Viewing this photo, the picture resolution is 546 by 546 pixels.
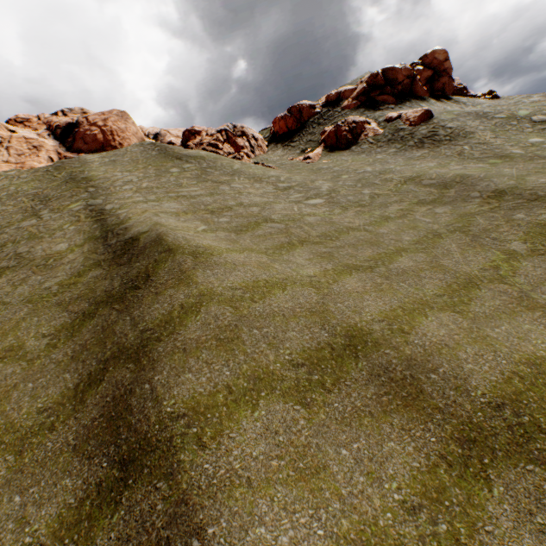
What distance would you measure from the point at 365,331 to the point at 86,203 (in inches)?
785

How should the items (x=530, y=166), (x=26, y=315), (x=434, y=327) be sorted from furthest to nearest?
(x=530, y=166)
(x=26, y=315)
(x=434, y=327)

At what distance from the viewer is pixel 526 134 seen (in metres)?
25.0

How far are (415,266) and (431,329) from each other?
405 centimetres

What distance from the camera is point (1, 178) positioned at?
84.9 ft

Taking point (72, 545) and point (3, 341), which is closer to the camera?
point (72, 545)

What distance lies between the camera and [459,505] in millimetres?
5023

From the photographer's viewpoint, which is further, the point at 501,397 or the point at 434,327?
the point at 434,327

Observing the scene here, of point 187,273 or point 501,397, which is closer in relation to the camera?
point 501,397

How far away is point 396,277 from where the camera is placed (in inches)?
428

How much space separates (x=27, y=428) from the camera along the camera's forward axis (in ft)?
22.6

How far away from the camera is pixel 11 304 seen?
11053 millimetres

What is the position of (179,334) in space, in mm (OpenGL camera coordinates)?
(-2643, -1740, -7815)

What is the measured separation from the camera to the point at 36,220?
17569 millimetres

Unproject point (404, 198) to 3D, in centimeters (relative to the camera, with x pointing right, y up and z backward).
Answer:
(889, 499, -1865)

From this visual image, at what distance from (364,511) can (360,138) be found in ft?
117

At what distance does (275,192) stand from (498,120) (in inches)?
994

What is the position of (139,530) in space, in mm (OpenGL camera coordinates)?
(-2275, -4374, -4669)

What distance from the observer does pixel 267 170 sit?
92.1 feet

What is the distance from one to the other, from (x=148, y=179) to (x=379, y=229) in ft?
61.6

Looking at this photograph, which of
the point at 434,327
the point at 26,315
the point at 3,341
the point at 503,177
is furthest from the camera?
the point at 503,177

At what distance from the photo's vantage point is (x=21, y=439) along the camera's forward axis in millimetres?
6672

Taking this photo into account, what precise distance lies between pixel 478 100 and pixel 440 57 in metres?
8.96
